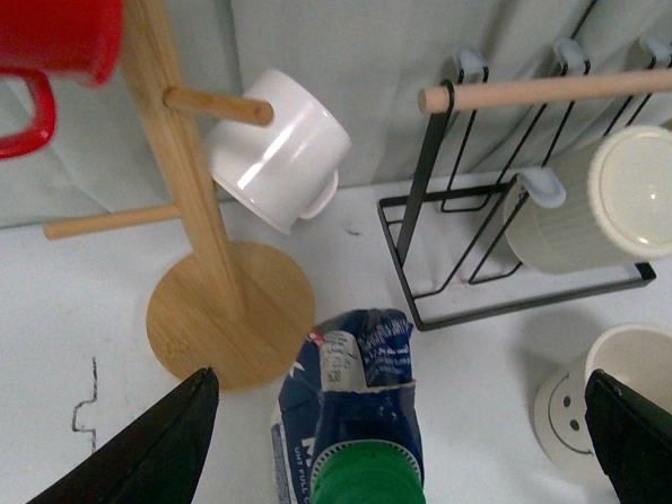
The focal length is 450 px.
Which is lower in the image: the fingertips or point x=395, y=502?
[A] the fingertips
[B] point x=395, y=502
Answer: B
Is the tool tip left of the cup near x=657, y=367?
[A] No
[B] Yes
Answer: B
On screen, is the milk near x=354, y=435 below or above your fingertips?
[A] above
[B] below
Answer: B
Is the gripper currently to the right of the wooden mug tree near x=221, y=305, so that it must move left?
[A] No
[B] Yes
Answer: B
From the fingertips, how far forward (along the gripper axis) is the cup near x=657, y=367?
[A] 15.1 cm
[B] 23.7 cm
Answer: A
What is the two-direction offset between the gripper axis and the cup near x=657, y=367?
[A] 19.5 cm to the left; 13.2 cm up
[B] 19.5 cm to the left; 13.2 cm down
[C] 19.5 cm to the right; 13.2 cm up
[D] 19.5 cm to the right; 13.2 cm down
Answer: D
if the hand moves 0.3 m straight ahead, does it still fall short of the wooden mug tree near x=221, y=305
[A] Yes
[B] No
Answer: B
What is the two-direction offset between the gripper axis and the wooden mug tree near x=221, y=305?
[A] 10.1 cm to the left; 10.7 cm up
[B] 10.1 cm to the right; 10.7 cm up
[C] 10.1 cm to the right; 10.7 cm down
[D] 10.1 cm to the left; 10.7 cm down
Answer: D
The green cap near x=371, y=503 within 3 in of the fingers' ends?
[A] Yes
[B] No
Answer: A
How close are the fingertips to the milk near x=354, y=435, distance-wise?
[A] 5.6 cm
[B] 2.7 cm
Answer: B
